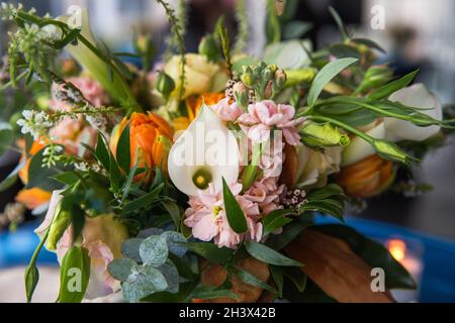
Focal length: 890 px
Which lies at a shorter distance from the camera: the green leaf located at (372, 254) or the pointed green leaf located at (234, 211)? The pointed green leaf is in front.
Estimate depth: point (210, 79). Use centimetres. Depth: 71.8cm.
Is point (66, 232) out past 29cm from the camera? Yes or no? Yes
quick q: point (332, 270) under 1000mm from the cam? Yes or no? Yes
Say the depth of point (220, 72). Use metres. Estimated at 0.725m.
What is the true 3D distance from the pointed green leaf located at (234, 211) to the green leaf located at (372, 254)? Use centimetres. They're about 20.9cm apart.
